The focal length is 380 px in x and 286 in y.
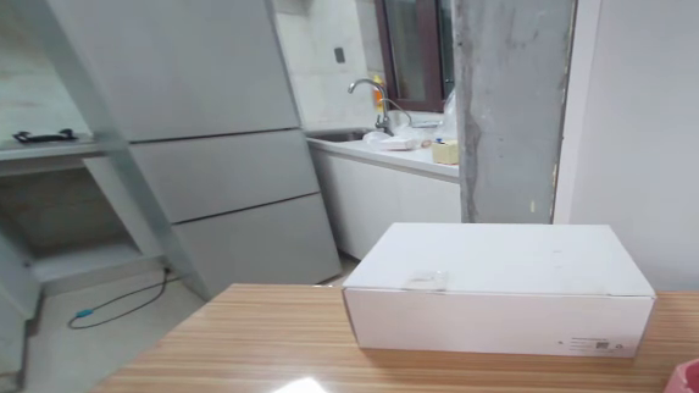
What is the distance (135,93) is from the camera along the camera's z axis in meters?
1.393

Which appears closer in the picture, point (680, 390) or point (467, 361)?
point (680, 390)

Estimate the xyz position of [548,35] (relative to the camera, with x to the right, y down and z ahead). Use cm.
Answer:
(31.0, -34.2, 58.5)

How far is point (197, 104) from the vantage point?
1.491 meters

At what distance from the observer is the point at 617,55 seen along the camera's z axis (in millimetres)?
538

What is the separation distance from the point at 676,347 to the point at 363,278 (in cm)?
41.6

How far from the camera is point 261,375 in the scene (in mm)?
474

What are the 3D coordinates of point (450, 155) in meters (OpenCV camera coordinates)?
(0.277, -0.156, 1.055)

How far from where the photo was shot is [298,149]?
1.649 m

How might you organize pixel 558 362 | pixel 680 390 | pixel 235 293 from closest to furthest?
pixel 680 390, pixel 558 362, pixel 235 293

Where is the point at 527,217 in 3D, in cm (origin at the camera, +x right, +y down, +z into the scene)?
(36.3, 5.1, 73.4)

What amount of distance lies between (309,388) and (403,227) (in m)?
0.308

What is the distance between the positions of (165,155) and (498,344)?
4.547 ft

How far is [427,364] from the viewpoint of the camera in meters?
0.423

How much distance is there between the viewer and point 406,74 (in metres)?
2.206

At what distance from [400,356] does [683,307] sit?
435mm

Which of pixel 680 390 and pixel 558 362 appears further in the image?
pixel 558 362

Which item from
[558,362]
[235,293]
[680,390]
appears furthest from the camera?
[235,293]

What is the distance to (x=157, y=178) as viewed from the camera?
153.4 centimetres

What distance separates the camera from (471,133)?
0.807m

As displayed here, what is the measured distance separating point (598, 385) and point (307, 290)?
47.3 centimetres

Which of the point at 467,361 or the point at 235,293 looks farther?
the point at 235,293

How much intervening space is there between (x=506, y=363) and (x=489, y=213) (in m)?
0.503
